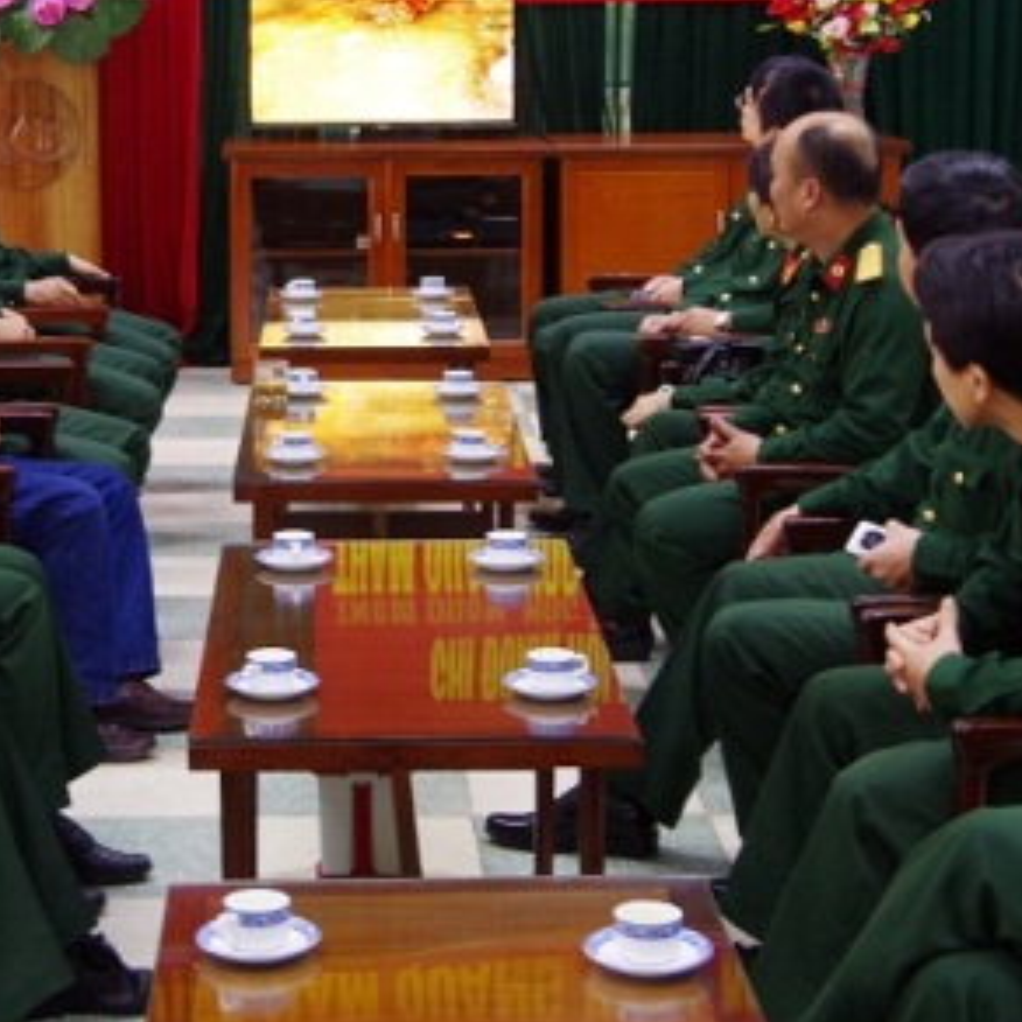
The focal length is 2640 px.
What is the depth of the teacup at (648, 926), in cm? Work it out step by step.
Edges: (611, 925), (687, 927)
Physical span: about 7.9 cm
Span in the image = sqrt((687 - 611)^2 + (927 - 925)^2) = 76 px
Distance = focal length * physical span / span in the image = 2640 * 7.9 / 76 = 274.4 cm
